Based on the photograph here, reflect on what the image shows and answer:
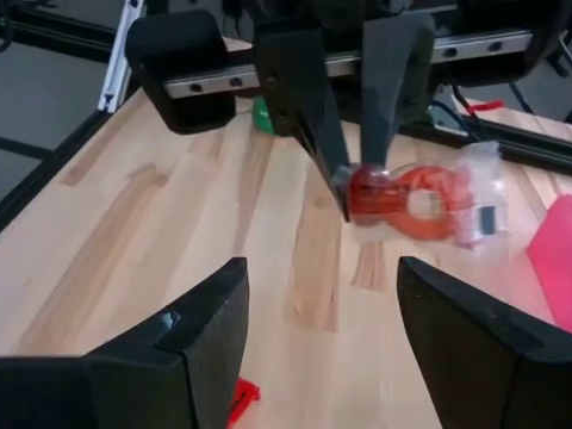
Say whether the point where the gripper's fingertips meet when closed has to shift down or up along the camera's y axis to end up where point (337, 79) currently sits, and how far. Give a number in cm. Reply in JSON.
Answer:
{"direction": "up", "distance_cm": 8.1}

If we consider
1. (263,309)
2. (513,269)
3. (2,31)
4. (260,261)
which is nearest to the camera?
(263,309)

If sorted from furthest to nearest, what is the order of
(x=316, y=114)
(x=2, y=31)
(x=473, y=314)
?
(x=2, y=31) → (x=316, y=114) → (x=473, y=314)

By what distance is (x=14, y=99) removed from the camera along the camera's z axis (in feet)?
6.124

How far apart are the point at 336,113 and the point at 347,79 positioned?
3.6 cm

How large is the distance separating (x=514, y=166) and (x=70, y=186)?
55.0 centimetres

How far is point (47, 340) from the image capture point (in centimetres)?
25.6

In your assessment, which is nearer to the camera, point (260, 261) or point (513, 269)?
point (260, 261)

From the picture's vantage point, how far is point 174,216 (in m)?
0.355

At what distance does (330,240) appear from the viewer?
0.370 metres

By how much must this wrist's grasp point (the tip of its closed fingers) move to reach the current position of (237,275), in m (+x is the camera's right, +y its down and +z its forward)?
(-0.025, -0.004, -0.017)

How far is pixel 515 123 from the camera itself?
628 millimetres

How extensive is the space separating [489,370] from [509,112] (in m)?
0.715

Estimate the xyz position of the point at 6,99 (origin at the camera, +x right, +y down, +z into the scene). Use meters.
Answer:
(-1.323, -0.545, 1.855)

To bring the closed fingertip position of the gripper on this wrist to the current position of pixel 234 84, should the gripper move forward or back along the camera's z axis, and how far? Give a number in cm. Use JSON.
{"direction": "forward", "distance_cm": 8.2}

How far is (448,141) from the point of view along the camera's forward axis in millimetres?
534

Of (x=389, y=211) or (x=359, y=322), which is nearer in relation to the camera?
(x=389, y=211)

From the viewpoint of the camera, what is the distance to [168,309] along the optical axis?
0.074m

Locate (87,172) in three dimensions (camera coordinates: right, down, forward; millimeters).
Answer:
(-190, -41, 375)

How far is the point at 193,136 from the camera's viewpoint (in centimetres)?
45.0

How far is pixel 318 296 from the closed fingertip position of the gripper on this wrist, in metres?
0.218

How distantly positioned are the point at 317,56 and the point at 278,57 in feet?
0.053

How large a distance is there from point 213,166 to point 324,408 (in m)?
0.262

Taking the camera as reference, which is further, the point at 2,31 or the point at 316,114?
the point at 2,31

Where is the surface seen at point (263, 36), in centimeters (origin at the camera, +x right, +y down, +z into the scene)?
(-0.9, -7.3, 15.7)

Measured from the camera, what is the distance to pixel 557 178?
53.6 centimetres
